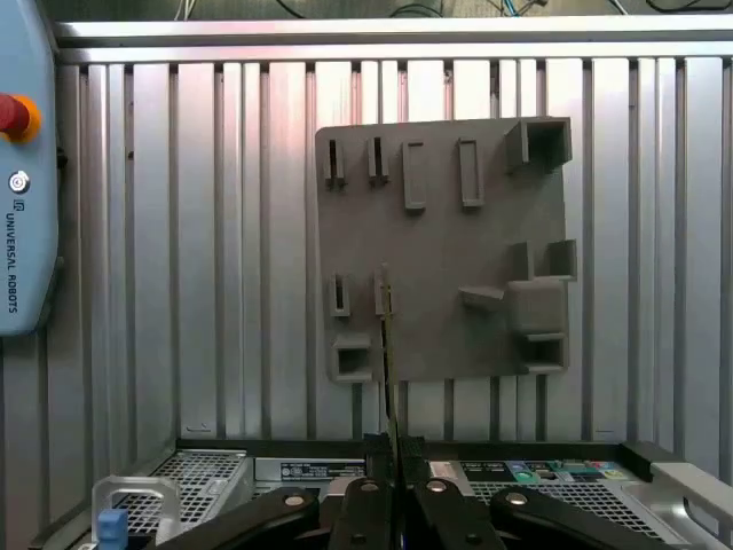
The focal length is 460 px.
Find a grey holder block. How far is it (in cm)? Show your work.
Position in the image: (538, 142)
Endpoints: (506, 146), (571, 144)
Size in pixels = √((571 − 506)² + (146 − 144)²) = 65 px
Actual size ≈ 4.8 cm
Depth = focal length × actual size / size in pixels = 460 × 4.8 / 65 = 34.0 cm
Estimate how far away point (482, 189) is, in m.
0.369
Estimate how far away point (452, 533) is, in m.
0.091
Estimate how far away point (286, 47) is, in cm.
39.0
